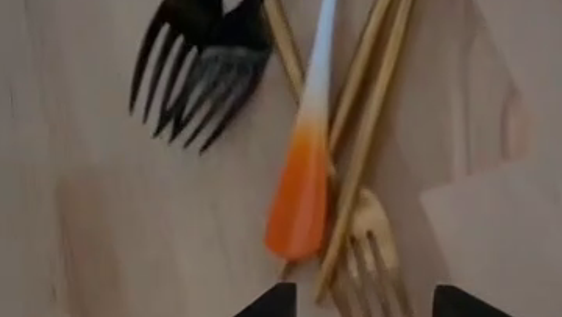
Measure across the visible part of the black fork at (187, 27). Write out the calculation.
Physical size ≈ 2.4 cm
Opposite edges: (157, 12), (208, 38)
Apparent size = √((208 - 157)² + (38 - 12)²) = 57 px
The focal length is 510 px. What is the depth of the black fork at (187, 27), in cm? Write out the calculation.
Distance from the camera = focal length · physical size / apparent size = 510 · 2.4 / 57 = 21.5 cm
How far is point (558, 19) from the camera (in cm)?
18.4
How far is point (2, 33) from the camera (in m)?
0.239
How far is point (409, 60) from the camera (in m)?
0.193
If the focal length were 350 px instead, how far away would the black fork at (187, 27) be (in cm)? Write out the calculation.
Distance from the camera = focal length · physical size / apparent size = 350 · 2.4 / 57 = 14.7 cm
